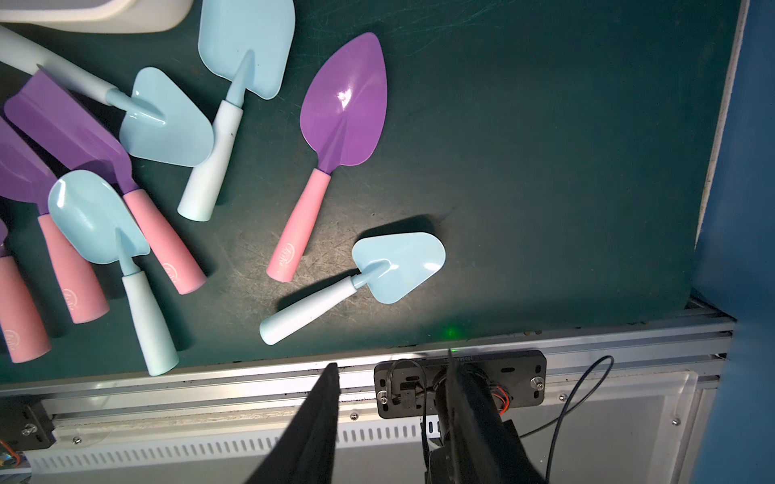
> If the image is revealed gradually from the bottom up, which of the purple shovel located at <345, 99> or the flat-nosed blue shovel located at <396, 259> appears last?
the purple shovel
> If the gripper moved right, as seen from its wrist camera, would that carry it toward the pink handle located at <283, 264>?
no
